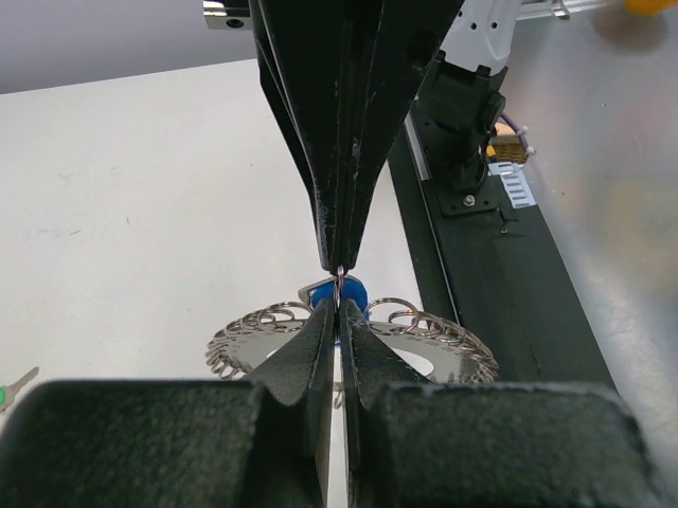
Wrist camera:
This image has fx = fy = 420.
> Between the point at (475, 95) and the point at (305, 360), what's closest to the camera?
point at (305, 360)
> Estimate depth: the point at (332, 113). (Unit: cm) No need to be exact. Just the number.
11
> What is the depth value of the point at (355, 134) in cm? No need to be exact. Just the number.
12
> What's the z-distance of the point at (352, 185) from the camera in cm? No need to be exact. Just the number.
13
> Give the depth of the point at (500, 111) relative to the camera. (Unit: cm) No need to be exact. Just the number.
44
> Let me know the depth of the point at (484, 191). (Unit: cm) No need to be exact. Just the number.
51
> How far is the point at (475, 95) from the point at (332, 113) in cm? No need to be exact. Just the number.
35
